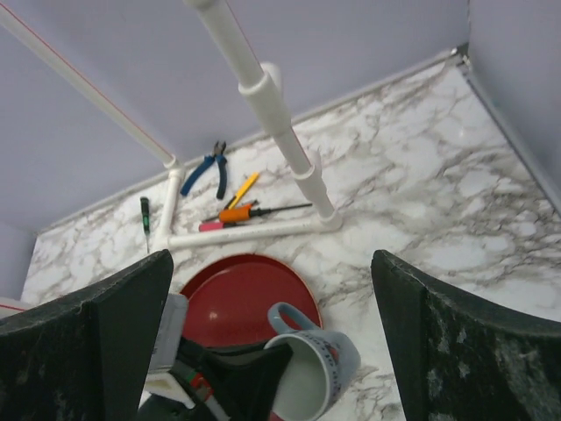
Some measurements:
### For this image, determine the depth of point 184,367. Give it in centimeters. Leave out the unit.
20.5

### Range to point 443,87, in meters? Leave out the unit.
0.635

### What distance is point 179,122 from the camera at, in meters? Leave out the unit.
0.734

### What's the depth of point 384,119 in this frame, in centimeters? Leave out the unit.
65.5

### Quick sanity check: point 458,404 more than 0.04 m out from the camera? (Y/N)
Y

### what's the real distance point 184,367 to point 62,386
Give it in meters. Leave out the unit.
0.139

